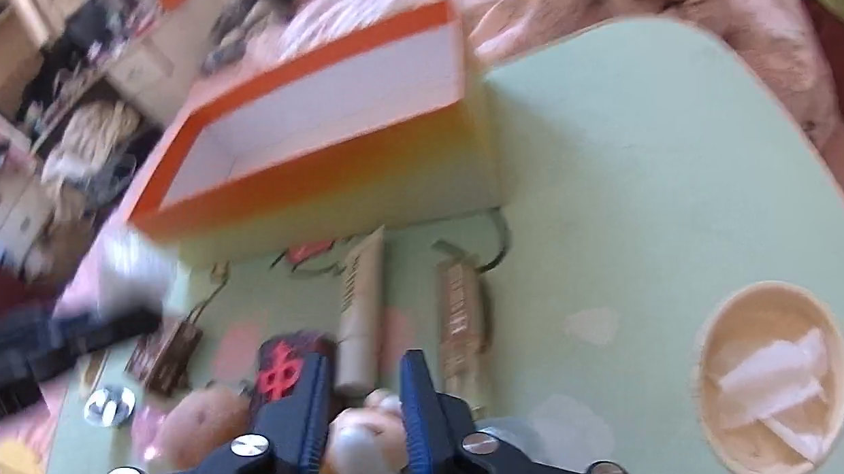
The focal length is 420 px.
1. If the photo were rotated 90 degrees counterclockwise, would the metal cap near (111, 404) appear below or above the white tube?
Below
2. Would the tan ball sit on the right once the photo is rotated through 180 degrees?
Yes
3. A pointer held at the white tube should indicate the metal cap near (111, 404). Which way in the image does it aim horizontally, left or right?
Left
